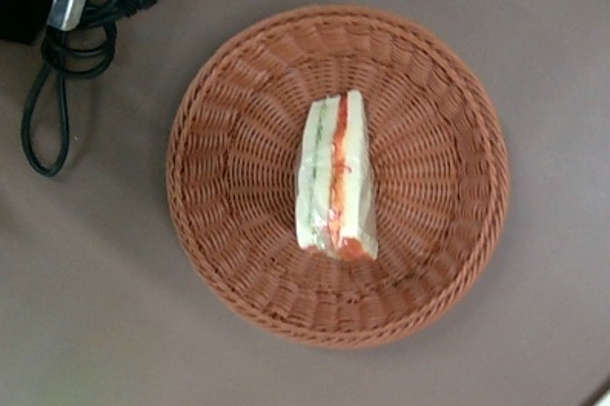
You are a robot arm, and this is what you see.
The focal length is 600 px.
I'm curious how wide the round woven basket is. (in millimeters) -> Around 290 mm
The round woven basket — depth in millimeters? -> Around 532 mm
